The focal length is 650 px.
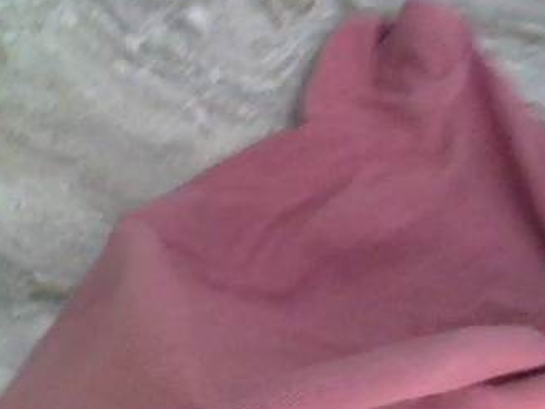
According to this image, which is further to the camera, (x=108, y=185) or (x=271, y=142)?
(x=271, y=142)

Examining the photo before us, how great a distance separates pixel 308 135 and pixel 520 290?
6.72 inches

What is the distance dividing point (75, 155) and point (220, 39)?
0.137 m

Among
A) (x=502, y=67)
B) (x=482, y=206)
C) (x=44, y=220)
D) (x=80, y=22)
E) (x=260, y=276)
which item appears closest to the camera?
(x=44, y=220)

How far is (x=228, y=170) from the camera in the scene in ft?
1.323

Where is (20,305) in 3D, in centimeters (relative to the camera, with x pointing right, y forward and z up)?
(-13.4, 33.4, -5.4)

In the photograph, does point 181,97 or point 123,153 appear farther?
point 181,97

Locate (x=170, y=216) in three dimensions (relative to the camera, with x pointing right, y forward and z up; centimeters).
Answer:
(-5.9, 37.3, -0.7)

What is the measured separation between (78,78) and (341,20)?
0.204 metres

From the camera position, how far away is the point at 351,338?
383 millimetres

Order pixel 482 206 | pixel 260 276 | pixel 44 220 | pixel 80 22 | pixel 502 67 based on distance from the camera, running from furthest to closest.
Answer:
pixel 502 67
pixel 482 206
pixel 80 22
pixel 260 276
pixel 44 220

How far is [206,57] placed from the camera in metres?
0.441

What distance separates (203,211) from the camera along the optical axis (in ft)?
1.253

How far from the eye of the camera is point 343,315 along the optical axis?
1.279 feet

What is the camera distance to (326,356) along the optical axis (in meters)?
0.367

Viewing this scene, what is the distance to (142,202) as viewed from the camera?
0.382 metres

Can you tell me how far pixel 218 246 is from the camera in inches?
14.81

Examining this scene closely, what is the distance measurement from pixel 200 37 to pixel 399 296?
0.707ft

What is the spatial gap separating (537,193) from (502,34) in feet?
0.535

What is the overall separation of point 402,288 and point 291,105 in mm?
142

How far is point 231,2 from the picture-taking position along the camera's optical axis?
18.39 inches

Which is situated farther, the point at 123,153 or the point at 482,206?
the point at 482,206

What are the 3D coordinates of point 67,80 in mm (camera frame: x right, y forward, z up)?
(-128, 396, 77)
